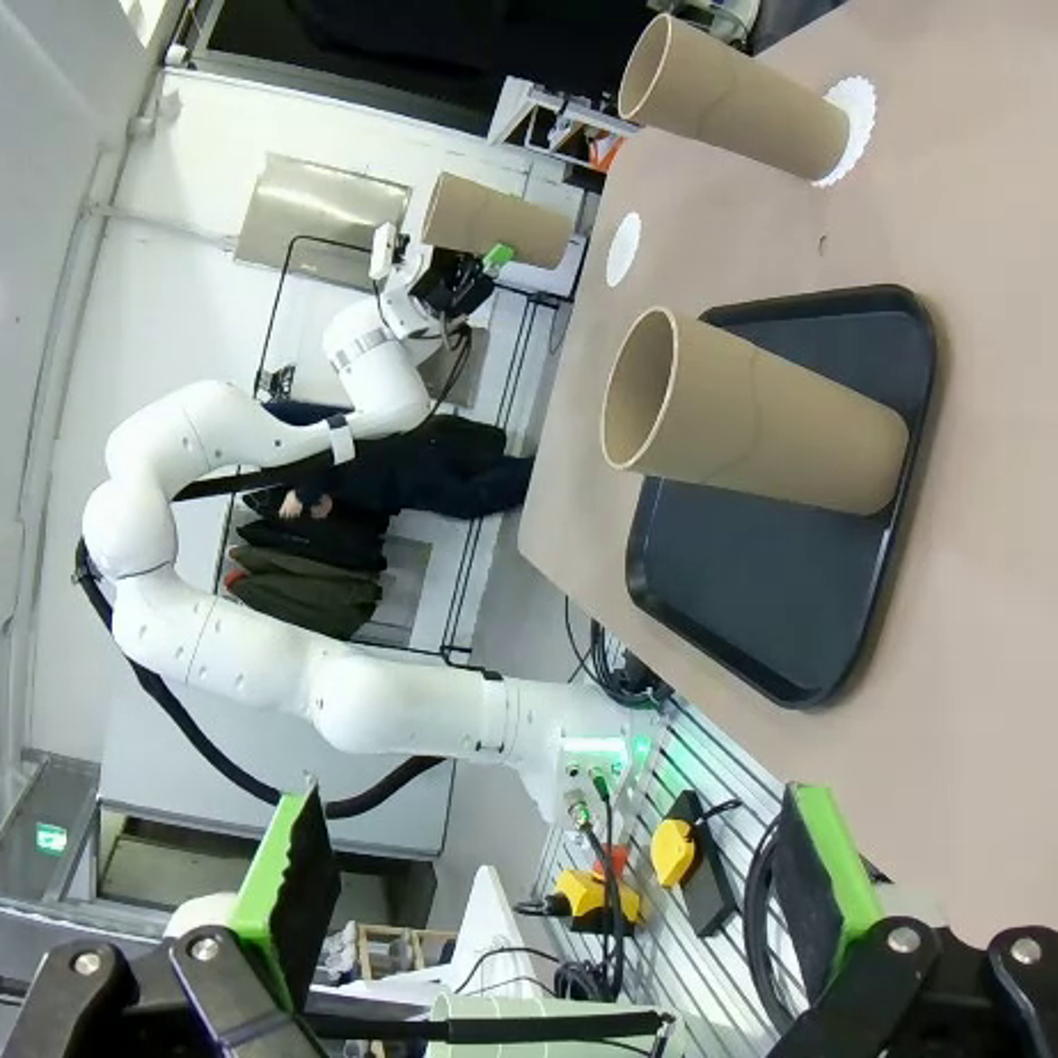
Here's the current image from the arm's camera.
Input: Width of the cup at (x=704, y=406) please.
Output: 7.4 centimeters
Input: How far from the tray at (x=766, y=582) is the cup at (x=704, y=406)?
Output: 20.8 centimeters
